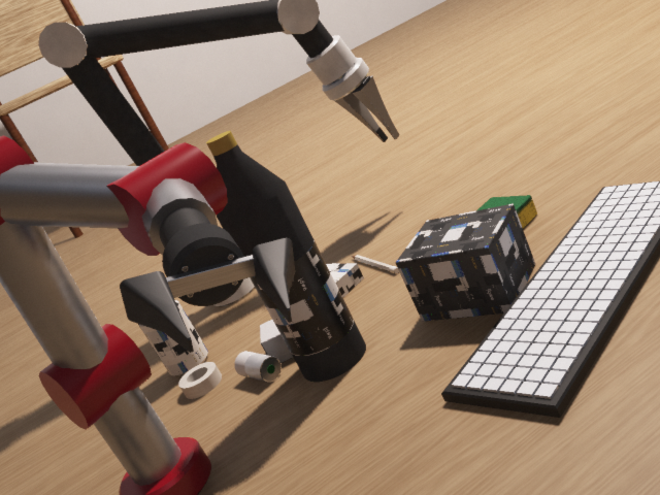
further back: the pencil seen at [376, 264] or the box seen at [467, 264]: the pencil
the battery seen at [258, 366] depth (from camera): 907mm
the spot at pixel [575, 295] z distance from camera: 754mm
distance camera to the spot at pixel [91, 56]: 1097mm
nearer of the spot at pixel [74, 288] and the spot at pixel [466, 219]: the spot at pixel [74, 288]
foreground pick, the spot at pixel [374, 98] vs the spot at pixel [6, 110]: the spot at pixel [374, 98]
